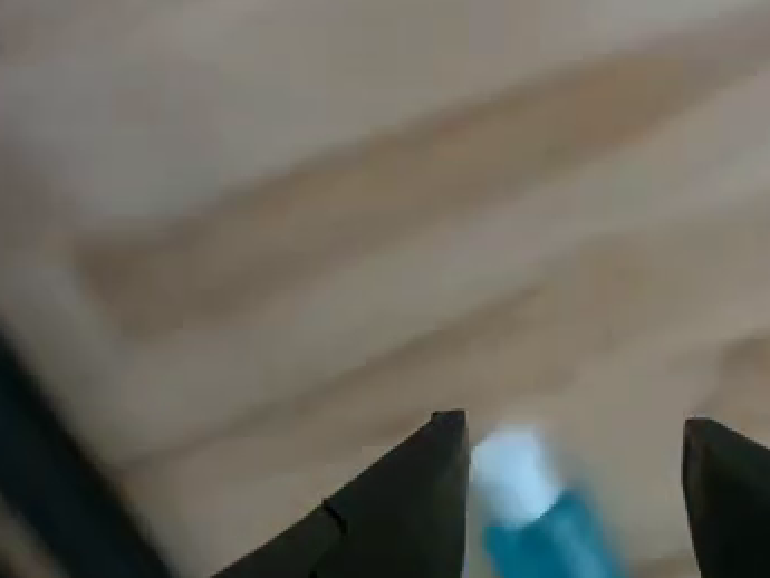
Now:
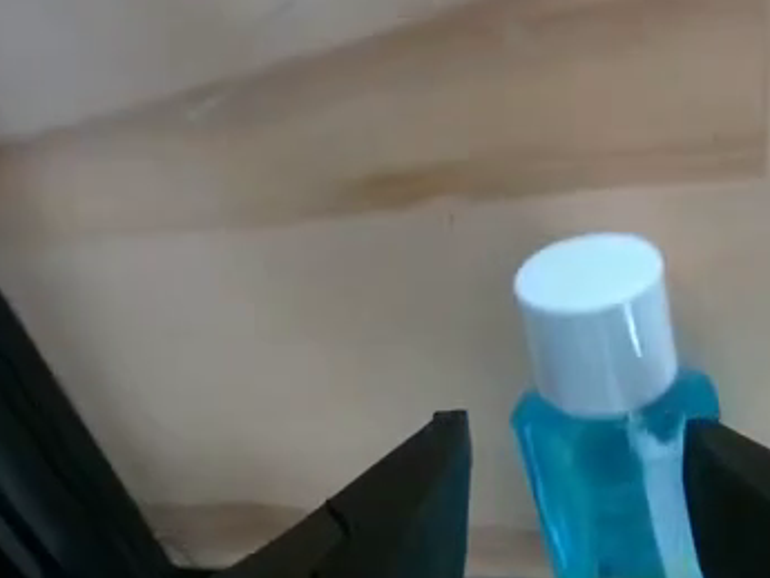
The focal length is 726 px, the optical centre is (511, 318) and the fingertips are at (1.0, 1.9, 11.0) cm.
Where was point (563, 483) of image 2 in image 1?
[515, 560]
